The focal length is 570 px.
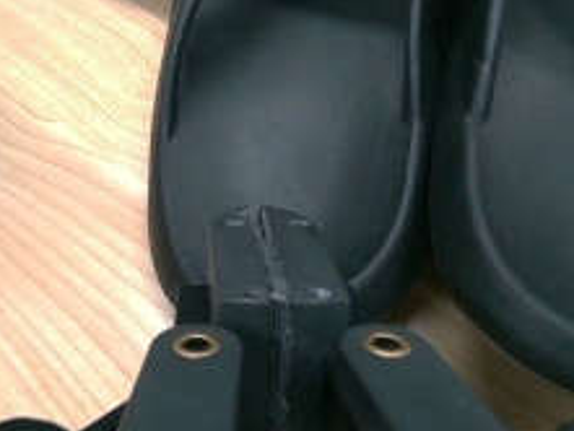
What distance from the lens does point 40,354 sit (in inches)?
6.97

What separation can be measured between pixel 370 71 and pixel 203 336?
140 mm

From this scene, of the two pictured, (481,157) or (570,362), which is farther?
(481,157)

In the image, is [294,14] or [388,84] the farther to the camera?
[294,14]

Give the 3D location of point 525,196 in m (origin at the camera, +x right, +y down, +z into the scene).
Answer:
(0.056, -0.005, 0.142)

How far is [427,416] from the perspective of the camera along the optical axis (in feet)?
0.207

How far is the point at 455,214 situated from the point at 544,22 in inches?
2.94

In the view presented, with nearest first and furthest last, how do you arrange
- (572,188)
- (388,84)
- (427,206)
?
(572,188) → (427,206) → (388,84)

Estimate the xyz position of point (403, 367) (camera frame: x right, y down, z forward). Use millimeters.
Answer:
(14, 19, 71)

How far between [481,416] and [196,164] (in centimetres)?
13.3

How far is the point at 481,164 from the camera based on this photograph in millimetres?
148

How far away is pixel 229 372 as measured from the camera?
67 mm

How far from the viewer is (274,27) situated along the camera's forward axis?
205 millimetres

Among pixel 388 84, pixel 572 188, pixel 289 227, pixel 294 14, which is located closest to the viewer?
pixel 289 227

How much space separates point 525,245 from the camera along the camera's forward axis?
13.3 centimetres

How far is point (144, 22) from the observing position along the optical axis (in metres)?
0.276

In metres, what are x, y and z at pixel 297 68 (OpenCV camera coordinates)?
(0.003, -0.050, 0.197)

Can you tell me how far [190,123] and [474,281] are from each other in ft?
0.339

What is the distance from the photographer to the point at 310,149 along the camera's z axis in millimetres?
179

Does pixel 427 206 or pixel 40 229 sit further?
pixel 40 229

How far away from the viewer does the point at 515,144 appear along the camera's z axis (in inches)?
5.97

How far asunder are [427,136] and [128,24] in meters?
0.173

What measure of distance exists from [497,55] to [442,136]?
2.7 cm
